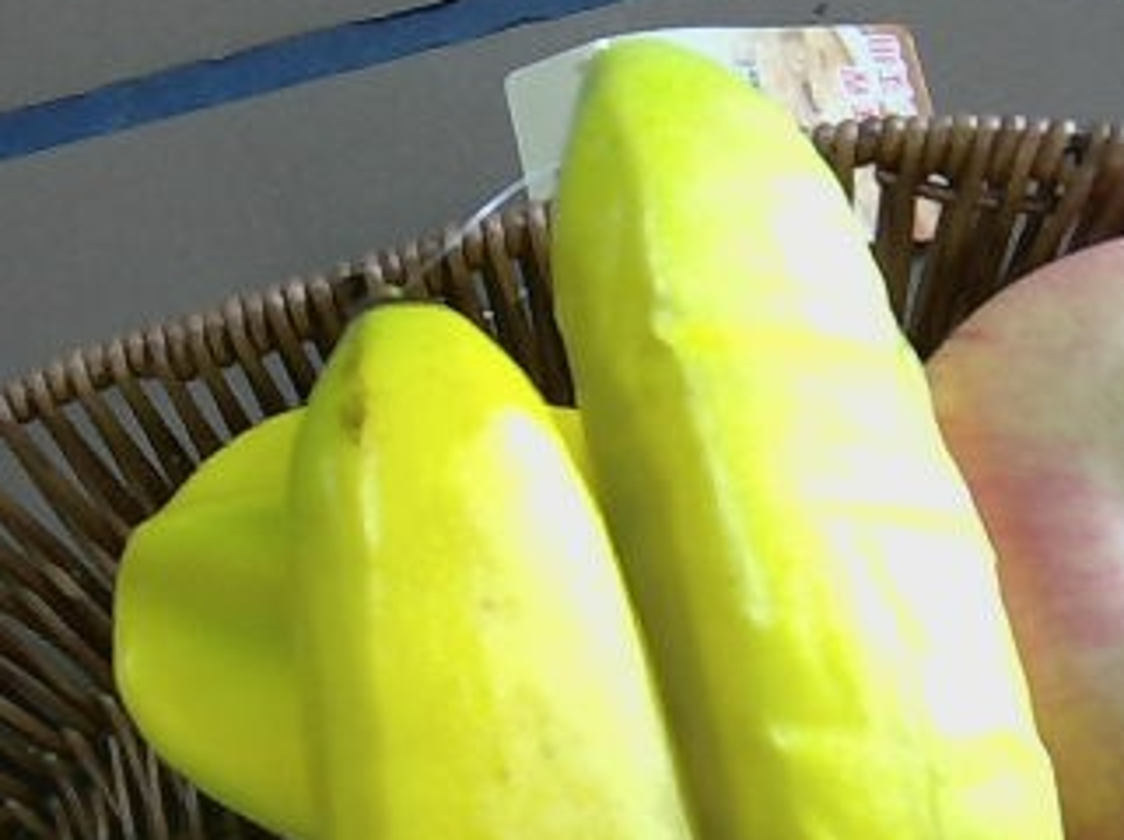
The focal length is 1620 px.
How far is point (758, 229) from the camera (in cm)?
18.3
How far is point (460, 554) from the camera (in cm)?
16.0
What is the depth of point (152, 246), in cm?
30.0
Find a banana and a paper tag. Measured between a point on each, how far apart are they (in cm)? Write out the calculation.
Banana: pixel (779, 488), depth ≈ 16.6 cm
Paper tag: pixel (835, 71), depth ≈ 27.9 cm
Difference in the image plane ≈ 8.7 cm
Depth difference = 27.9 − 16.6 = 11.3 cm
Total distance = √(difference in the image plane² + depth difference²) = √(8.7² + 11.3²) = 14.3 cm
